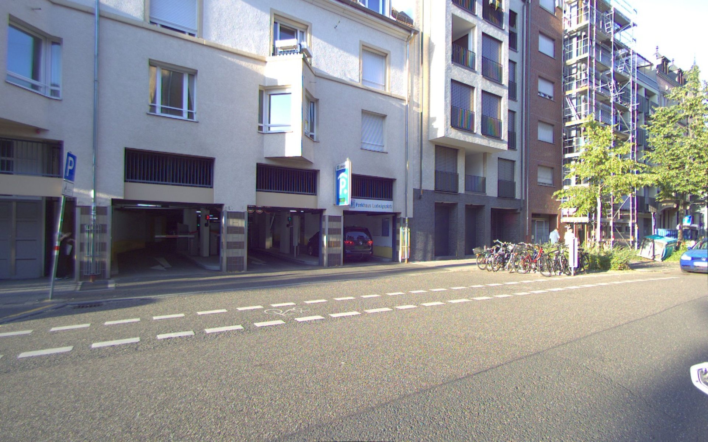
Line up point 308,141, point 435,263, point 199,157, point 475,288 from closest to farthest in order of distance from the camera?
point 475,288, point 199,157, point 308,141, point 435,263

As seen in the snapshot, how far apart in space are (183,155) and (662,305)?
13181 millimetres

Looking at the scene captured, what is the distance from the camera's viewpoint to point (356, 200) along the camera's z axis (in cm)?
1575

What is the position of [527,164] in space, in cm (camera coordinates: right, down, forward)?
(1077, -360, 2287)

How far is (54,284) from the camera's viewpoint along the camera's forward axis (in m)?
9.37

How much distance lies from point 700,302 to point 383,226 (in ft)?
40.5

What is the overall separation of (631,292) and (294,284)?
8.30 m

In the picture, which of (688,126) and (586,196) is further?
(688,126)

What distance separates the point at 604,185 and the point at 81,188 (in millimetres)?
20247

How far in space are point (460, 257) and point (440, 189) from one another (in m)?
3.55

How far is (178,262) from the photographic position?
14.6 meters

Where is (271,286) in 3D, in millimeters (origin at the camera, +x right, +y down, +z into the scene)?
(-2299, 1626, 9810)

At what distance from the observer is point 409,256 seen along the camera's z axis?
1726 cm

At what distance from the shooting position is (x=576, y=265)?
1338cm

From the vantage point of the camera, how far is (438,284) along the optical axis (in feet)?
32.9

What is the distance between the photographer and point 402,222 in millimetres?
16977

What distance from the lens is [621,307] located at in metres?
6.89

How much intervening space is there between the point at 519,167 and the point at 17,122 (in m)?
22.7

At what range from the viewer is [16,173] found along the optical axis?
961cm

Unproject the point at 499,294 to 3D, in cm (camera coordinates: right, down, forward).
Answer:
(332, 159, 845)

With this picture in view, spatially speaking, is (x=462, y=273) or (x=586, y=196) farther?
(x=586, y=196)

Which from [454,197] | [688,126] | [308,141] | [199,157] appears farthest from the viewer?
[688,126]
